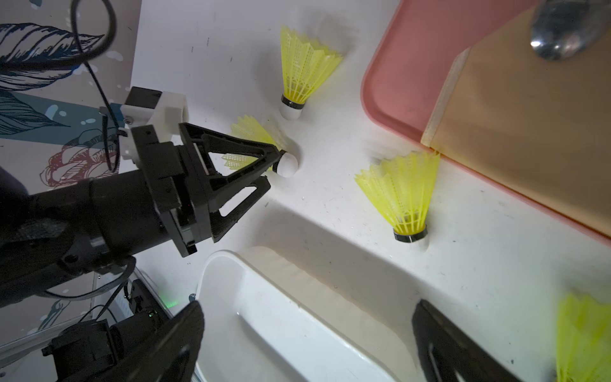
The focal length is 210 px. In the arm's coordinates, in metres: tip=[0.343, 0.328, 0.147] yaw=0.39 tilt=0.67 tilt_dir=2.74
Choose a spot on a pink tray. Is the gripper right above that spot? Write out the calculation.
Pink tray: pixel (412, 66)
Where the gripper would land: (371, 245)
Error right in the image ≈ 0.036 m
Error up in the image ≈ 0.151 m
Image right, in the arm's axes = (cos(yaw), sin(yaw)) = (cos(0.39), sin(0.39)) = (0.925, 0.380)
Image up, in the arm's axes = (-sin(yaw), cos(yaw)) = (-0.380, 0.925)
Move = error right × image right + error up × image up = 0.036 × (0.925, 0.380) + 0.151 × (-0.380, 0.925) = (-0.024, 0.153) m
New position = tip + move = (0.343, 0.328) + (-0.024, 0.153) = (0.319, 0.481) m
Length of the move = √((-0.024)² + 0.153²) = 0.155 m
Lined up (within 0.02 m)? 0.155 ≥ 0.02, so no
